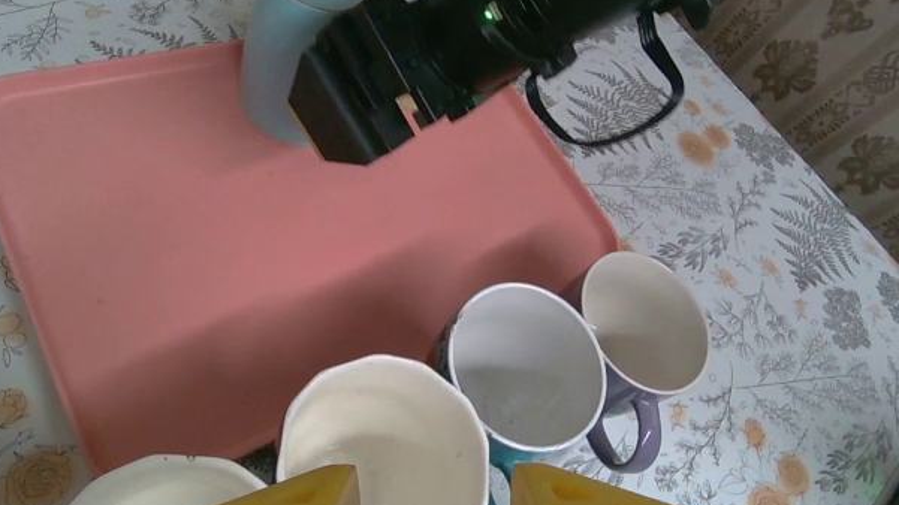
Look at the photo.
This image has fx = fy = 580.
Where the white upright mug at [383, 463] is the reference, is the pink tray at [168, 262] right or left of it in the photo? Answer in JSON.
=> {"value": "left"}
For moving the white upright mug at [383, 463] to the pink tray at [168, 262], state the direction in the image: up or down. Answer in JSON.
=> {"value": "up"}
